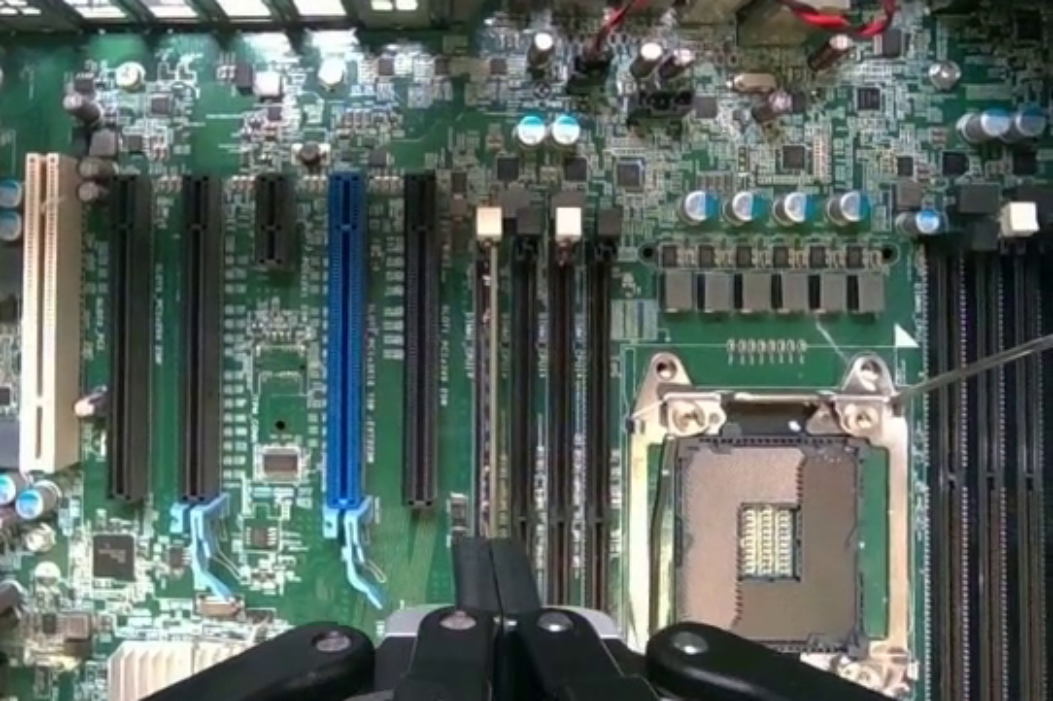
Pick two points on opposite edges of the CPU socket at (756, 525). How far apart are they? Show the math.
Real size ~ 7.7 cm
Opposite edges: (628, 525), (908, 525)
Apparent size = 908 - 628 = 280 px
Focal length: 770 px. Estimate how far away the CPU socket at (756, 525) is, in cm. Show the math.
Depth = focal length * real size / apparent size = 770 * 7.7 / 280 = 21.2 cm
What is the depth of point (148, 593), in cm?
21.5
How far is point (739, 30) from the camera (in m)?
0.211
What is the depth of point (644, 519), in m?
0.210
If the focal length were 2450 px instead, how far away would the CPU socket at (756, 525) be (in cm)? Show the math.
Depth = focal length * real size / apparent size = 2450 * 7.7 / 280 = 67.4 cm
